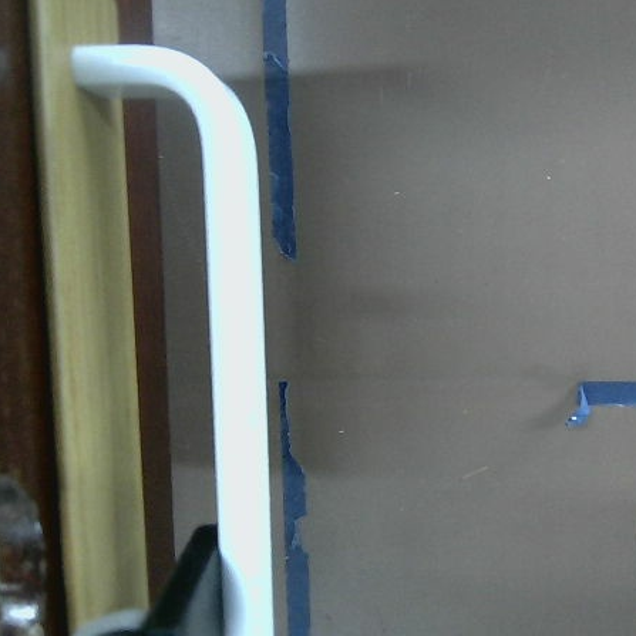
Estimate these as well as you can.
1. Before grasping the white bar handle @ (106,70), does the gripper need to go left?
yes
